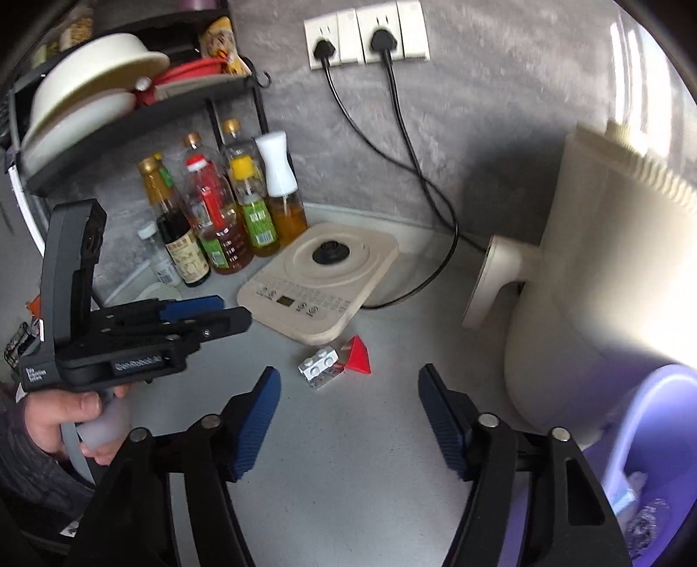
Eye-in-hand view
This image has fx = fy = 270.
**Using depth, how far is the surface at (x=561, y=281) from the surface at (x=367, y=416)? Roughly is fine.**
21 cm

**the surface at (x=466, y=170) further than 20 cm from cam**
yes

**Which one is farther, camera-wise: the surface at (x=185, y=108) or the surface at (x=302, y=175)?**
the surface at (x=302, y=175)

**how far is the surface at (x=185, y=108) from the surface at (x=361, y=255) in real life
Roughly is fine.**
38 cm

